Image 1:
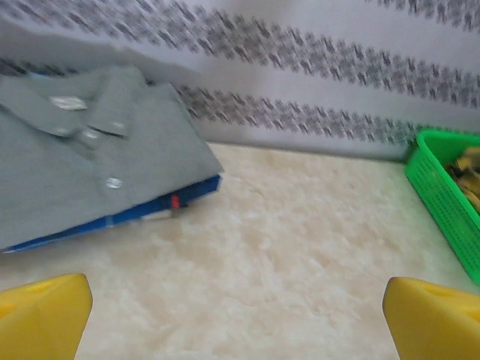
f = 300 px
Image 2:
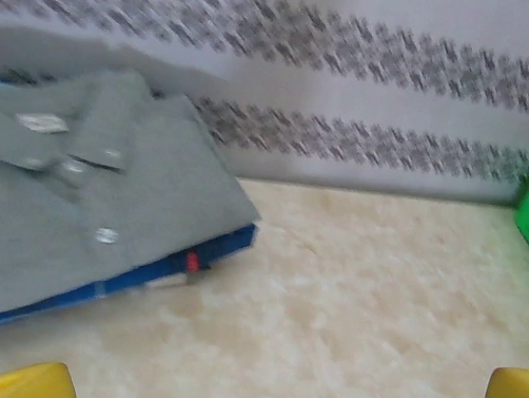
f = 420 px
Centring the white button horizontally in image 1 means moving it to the right.
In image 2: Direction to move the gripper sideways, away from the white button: right.
